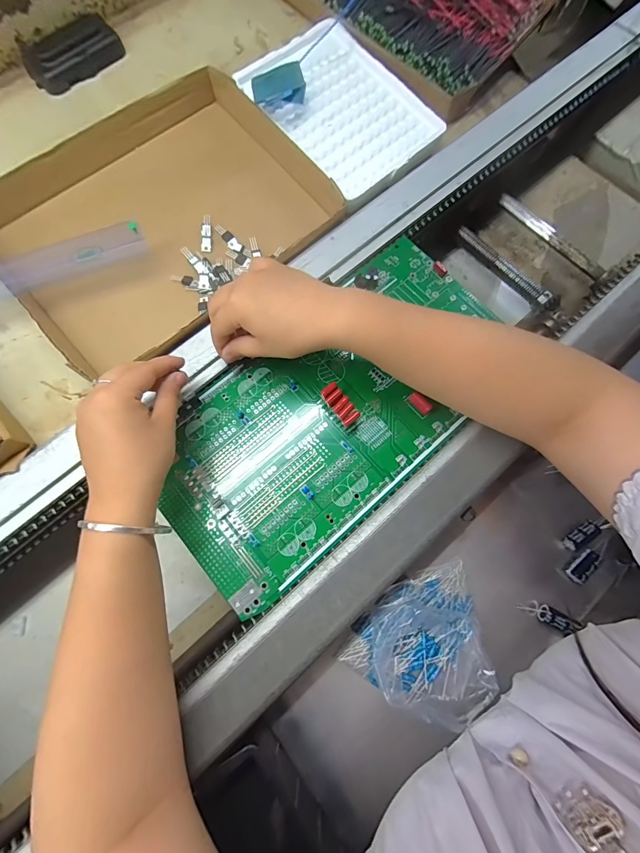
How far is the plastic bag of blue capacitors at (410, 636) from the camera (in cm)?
31.4
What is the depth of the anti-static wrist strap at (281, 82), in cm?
38.6
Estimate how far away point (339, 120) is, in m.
0.393
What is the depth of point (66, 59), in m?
0.391
